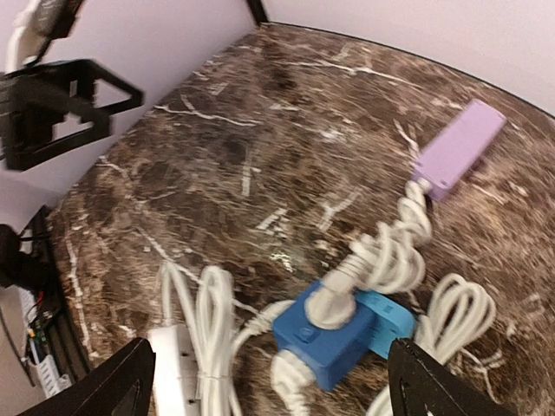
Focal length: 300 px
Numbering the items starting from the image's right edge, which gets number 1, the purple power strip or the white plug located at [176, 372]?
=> the purple power strip
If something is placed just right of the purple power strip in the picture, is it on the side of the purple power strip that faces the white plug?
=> no
